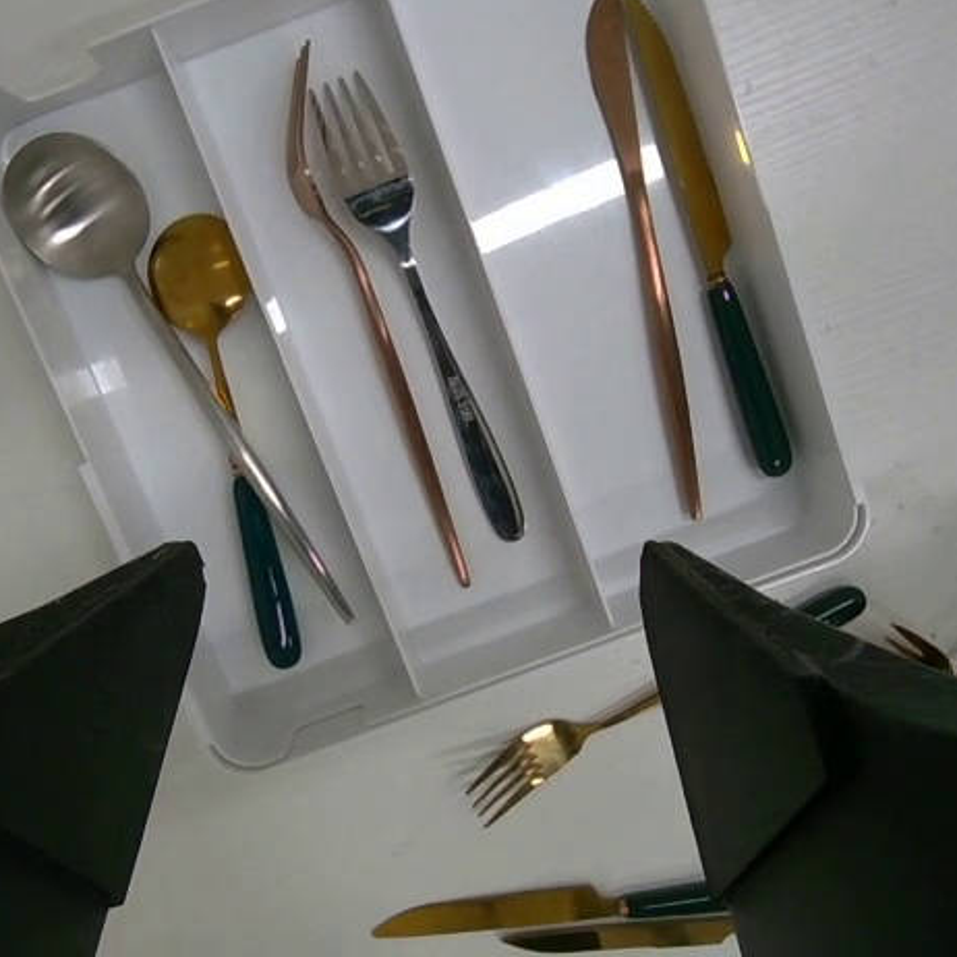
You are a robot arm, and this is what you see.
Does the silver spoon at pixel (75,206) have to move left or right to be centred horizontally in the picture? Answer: right
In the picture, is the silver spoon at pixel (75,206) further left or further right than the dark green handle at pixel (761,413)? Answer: left
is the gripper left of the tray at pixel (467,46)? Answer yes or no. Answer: yes
